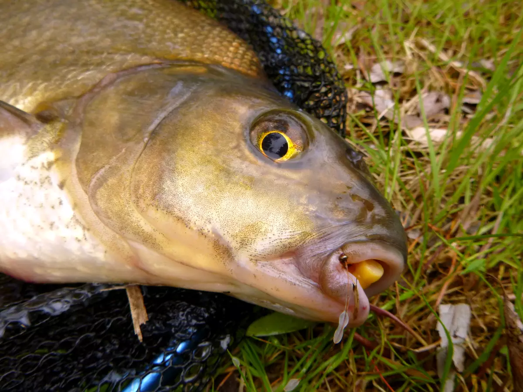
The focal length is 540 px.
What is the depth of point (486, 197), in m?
0.237
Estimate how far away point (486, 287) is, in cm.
21.0
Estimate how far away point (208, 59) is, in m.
0.201
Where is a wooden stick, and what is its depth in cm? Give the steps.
Location: (137, 308)
Edge pixels: (133, 284), (142, 340)
Span in pixels = sqrt((142 - 133)^2 + (340 - 284)^2) = 57 px
True span ≈ 1.9 cm
Depth = focal length * true span / span in pixels = 540 * 1.9 / 57 = 18.0 cm
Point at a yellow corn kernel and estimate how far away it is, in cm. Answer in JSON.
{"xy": [366, 272], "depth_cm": 15.0}
